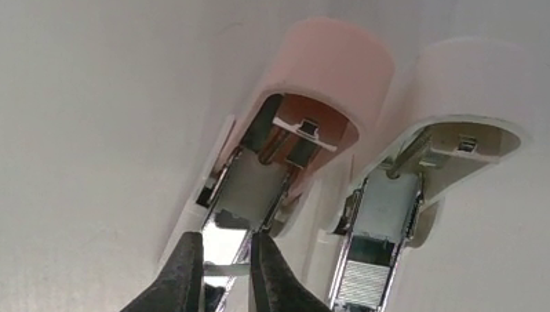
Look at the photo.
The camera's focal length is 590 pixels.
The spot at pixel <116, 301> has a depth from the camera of 18.2 cm.
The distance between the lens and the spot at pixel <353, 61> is 12.8 cm.
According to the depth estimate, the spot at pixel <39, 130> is 17.0 cm from the camera.
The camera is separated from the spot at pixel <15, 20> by 16.3 cm.
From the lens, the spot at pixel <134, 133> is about 17.1 cm away.
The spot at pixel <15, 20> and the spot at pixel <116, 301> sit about 8.9 cm from each other.
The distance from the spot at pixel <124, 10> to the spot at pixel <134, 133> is 3.5 cm.
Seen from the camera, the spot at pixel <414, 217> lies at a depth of 15.6 cm.
